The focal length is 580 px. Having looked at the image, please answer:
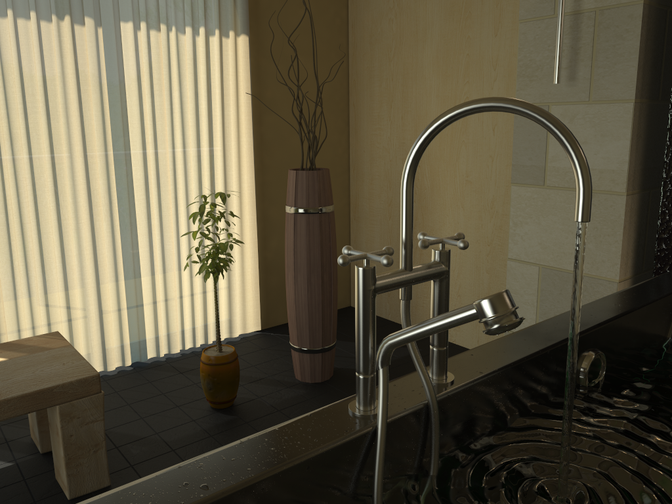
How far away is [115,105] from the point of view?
2.65 metres

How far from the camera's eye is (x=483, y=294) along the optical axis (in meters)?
2.93

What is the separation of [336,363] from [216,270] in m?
0.88

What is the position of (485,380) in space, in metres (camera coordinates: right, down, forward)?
(0.26, 0.24, 1.00)

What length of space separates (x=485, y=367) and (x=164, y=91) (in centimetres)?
225

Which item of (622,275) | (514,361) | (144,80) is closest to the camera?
(514,361)

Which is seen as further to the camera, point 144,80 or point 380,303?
point 380,303

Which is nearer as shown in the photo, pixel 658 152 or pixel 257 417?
pixel 658 152

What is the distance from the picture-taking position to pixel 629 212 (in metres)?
2.02

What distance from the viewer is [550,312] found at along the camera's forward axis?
2.28 meters

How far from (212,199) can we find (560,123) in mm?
2449

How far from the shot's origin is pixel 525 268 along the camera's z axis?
234cm

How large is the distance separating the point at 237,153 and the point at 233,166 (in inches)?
2.9

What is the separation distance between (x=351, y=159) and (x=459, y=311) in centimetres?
290

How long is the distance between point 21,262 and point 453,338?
6.98ft

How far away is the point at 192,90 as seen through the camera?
2.87 meters

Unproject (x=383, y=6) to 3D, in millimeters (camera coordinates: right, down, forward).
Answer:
(261, -1301, 3196)

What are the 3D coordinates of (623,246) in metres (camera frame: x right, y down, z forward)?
(1.00, 0.01, 2.03)

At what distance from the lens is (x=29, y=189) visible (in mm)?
2486

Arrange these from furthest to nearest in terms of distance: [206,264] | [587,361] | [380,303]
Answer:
[380,303] > [206,264] > [587,361]

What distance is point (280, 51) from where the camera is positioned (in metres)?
3.18

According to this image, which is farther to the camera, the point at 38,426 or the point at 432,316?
the point at 38,426

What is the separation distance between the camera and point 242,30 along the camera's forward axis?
2984 millimetres
